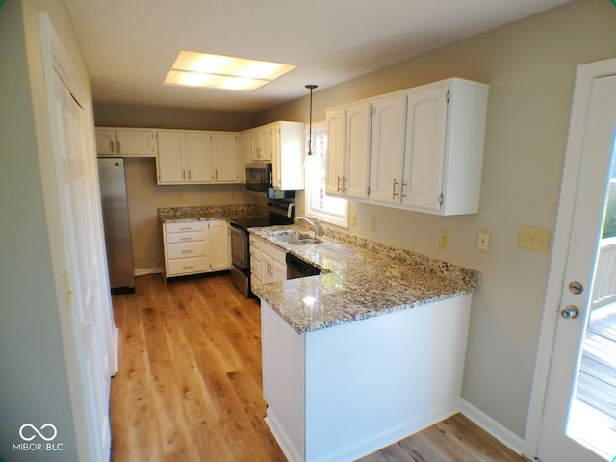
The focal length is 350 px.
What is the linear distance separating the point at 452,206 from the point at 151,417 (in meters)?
2.31

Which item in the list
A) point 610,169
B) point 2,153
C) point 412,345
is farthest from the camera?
point 412,345

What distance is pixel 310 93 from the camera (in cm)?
378

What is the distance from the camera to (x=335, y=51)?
2.40 meters

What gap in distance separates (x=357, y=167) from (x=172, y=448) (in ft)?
7.07

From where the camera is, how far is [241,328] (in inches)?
139

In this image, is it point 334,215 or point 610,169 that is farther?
point 334,215

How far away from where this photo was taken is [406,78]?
2.59m

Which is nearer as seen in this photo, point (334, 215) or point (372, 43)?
point (372, 43)

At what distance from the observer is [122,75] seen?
3.04 m

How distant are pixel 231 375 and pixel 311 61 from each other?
97.5 inches

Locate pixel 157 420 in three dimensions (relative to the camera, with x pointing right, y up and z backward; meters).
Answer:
(-0.97, -1.22, -2.27)

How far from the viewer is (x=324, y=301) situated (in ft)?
6.41

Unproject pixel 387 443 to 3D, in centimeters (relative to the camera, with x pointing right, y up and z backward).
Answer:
(47, -125, -208)

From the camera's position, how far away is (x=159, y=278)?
5105 mm

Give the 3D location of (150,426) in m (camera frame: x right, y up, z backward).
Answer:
(-0.99, -1.23, -2.21)

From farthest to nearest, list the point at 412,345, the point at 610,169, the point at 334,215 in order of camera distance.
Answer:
the point at 334,215
the point at 412,345
the point at 610,169

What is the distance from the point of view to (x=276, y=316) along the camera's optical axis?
199cm

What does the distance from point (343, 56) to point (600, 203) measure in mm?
1791

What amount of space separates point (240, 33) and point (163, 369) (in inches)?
99.4

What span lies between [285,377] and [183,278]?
3.46 meters

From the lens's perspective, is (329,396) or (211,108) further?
(211,108)

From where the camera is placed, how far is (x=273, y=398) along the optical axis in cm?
216
